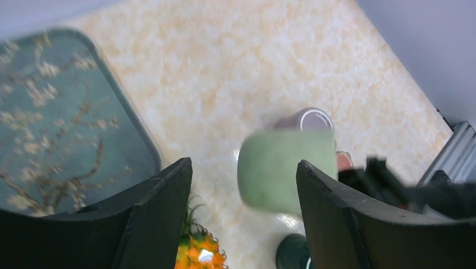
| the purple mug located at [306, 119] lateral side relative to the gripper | right |
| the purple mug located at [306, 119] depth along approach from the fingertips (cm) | 21.7 |
